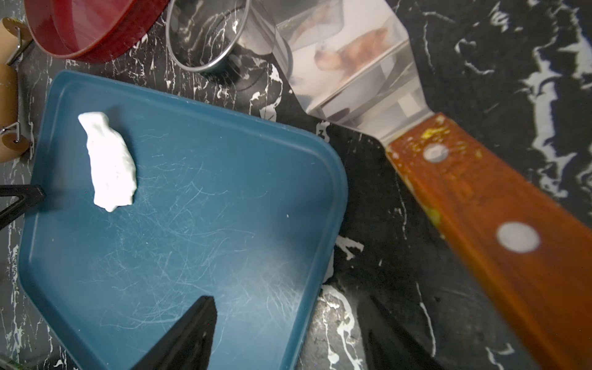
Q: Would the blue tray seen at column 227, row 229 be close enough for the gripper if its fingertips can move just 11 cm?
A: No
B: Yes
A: B
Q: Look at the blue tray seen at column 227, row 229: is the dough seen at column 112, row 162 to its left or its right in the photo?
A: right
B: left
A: B
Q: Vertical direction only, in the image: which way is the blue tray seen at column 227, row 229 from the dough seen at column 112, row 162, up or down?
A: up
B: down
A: B
